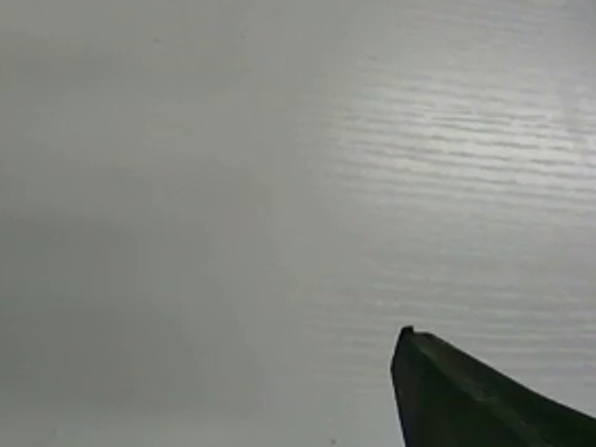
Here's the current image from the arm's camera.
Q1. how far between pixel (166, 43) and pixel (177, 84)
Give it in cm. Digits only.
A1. 1.5

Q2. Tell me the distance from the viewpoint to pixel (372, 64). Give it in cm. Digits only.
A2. 29.8

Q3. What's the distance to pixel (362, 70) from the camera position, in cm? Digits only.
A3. 29.7

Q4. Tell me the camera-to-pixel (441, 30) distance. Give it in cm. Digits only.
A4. 29.8

